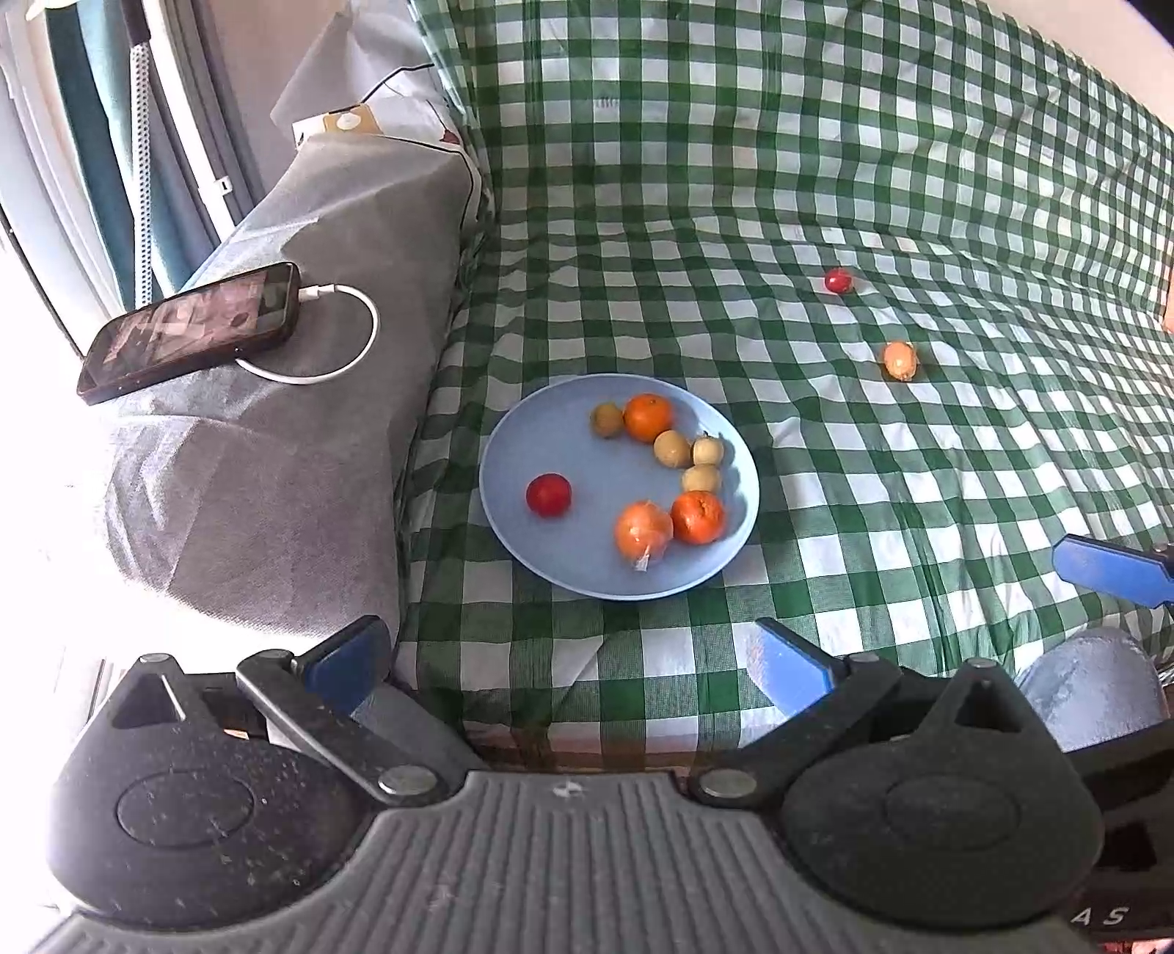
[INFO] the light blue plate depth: 0.41 m
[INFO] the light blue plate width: 0.20 m
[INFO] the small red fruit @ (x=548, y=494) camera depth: 0.37 m
